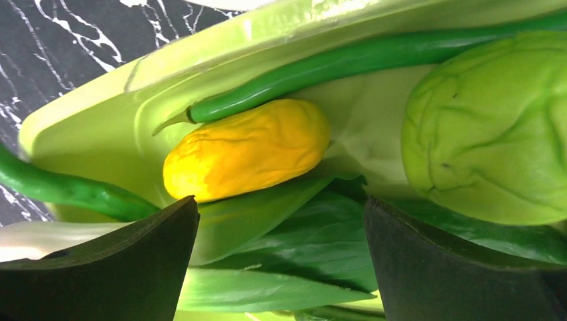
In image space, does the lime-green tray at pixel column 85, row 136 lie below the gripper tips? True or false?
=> false
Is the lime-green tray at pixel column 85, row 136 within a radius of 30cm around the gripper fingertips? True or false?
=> true
